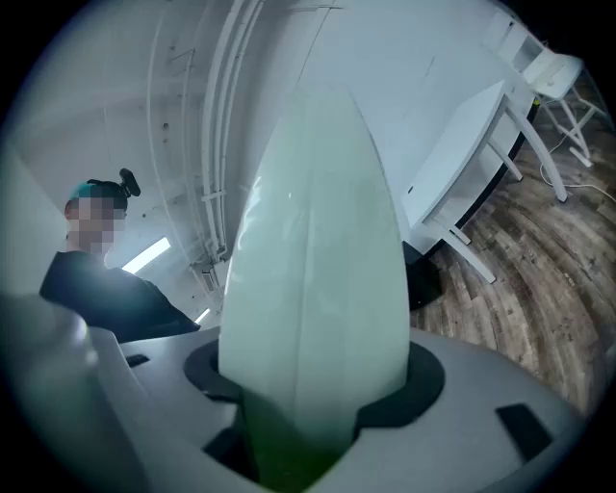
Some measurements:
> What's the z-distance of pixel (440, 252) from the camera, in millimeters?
About 1241 mm
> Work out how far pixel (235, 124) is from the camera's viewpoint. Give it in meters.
About 1.464 m
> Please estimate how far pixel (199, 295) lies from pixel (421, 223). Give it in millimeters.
About 4526 mm
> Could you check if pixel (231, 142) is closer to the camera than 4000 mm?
Yes
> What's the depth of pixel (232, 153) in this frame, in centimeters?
About 174.9 cm
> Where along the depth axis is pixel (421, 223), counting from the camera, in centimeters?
About 64.0 cm
